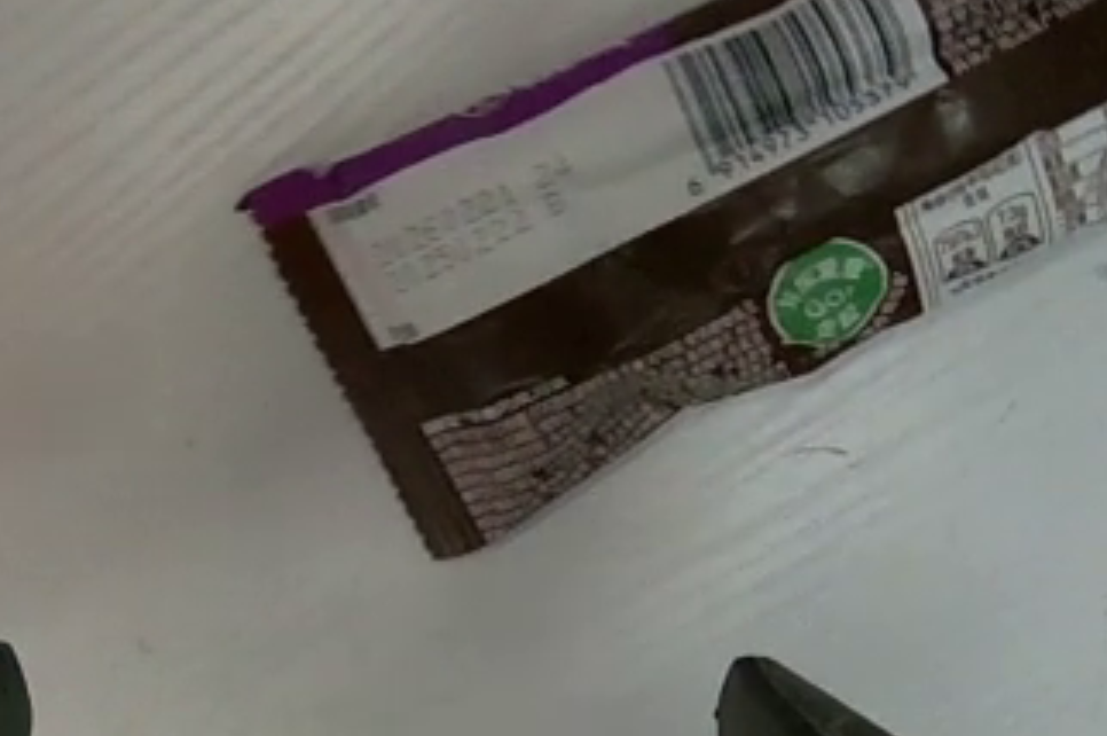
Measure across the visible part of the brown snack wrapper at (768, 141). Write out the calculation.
True size ≈ 5.0 cm
Edge pixels: (700, 7), (868, 338)
Apparent size = √((868 - 700)² + (338 - 7)²) = 371 px
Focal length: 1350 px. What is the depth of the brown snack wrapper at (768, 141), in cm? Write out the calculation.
Depth = focal length · true size / apparent size = 1350 · 5.0 / 371 = 18.2 cm
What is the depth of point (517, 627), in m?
0.220
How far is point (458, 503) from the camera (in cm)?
20.7
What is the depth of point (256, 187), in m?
0.197
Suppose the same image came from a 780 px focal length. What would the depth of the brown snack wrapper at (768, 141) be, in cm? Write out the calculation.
Depth = focal length · true size / apparent size = 780 · 5.0 / 371 = 10.5 cm
